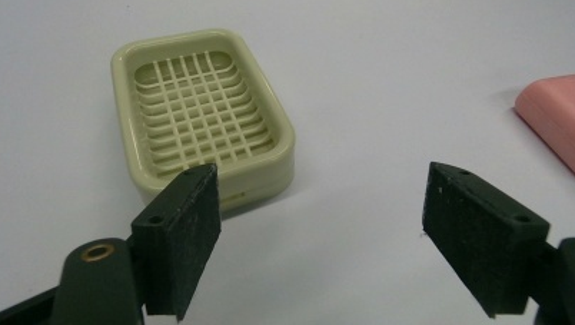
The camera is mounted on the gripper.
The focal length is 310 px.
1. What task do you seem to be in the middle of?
Unclear; perhaps reaching for something on the surface
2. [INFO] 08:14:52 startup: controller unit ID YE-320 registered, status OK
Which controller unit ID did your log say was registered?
YE-320
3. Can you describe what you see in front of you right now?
A pale yellow-green dish with rounded corners and a slatted grid inside sits on a plain white surface. Part of a smooth pink object shows at the right edge. My two dark gripper fingers are open at the bottom of the view.
4. What is the direct line distance between the pink soap bar at pixel <564, 122> and the cream soap dish at pixel <203, 118>? (Unit: millimetres) Number only.
232
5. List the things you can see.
Pale green slatted dish, pink object, white surface, dark gripper fingers
